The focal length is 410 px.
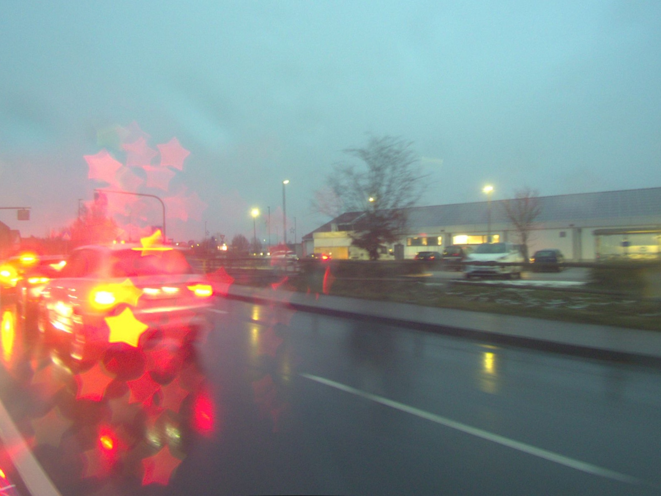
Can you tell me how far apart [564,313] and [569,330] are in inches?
17.0

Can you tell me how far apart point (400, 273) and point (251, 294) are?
8454 mm

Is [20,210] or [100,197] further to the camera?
[20,210]

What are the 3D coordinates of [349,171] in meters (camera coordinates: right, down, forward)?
(0.94, -3.77, 20.99)

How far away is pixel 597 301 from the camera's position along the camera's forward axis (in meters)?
13.3

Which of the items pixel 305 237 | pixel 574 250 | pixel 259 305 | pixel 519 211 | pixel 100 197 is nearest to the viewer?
pixel 259 305

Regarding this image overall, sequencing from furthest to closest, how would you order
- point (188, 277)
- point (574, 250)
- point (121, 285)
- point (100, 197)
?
point (574, 250)
point (100, 197)
point (188, 277)
point (121, 285)

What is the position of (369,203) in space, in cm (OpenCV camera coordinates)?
(190, -214, 2065)

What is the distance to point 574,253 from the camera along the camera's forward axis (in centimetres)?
4084

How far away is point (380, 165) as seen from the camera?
70.3ft

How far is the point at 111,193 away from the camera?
94.1ft

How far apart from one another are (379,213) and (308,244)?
4520 cm

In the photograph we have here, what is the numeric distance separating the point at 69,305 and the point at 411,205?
18998 mm

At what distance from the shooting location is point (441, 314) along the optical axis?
964cm

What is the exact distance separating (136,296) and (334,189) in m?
16.5

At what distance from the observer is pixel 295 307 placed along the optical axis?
11.4 metres

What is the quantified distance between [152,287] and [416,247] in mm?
45717

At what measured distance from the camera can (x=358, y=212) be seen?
2048 centimetres

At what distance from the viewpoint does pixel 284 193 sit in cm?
2837

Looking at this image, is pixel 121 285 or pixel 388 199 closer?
pixel 121 285

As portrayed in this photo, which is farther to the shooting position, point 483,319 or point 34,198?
point 34,198

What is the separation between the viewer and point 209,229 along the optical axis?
200ft

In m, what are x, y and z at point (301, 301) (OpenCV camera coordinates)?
(-0.89, 1.56, 12.42)
